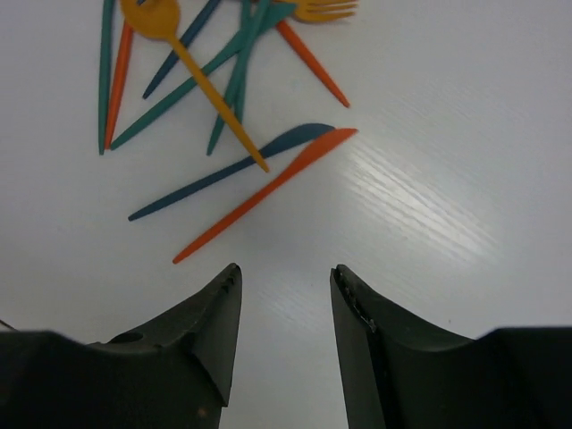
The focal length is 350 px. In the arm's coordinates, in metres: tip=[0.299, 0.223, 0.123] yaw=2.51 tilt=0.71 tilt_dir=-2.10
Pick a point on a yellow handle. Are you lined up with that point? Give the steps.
Yellow handle: pixel (203, 82)
Where the gripper would land if lowered straight down: (302, 221)
Gap right in the picture ≈ -0.075 m
Gap up in the picture ≈ 0.110 m
Picture right, in the arm's axes = (cos(yaw), sin(yaw)) = (cos(2.51), sin(2.51)) = (-0.807, 0.590)
Picture up, in the arm's axes = (-sin(yaw), cos(yaw)) = (-0.590, -0.807)
Move = gap right * picture right + gap up * picture up = -0.075 * (-0.807, 0.590) + 0.110 * (-0.590, -0.807) = (-0.004, -0.133) m
New position = tip + move = (0.299, 0.223) + (-0.004, -0.133) = (0.295, 0.090) m
Distance to move = sqrt((-0.004)^2 + (-0.133)^2) = 0.133 m
Lined up (within 0.02 m)? 0.133 >= 0.02, so no
